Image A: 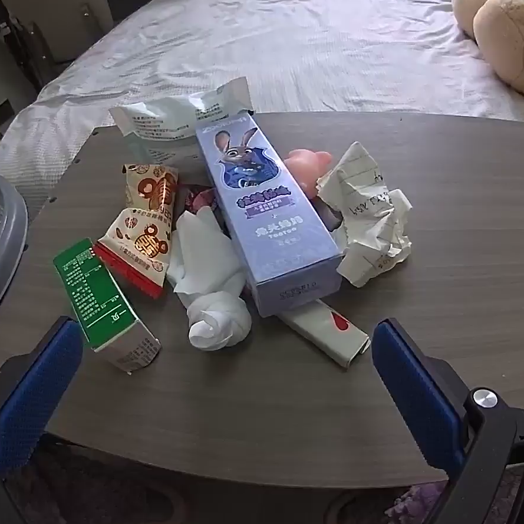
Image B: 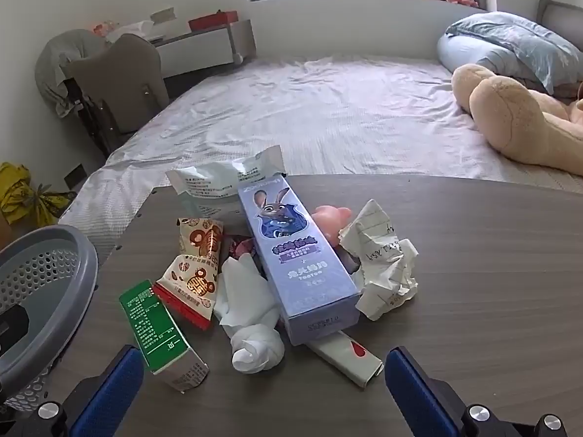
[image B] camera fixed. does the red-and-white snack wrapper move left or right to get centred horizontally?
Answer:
right
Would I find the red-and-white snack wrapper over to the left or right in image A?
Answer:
left
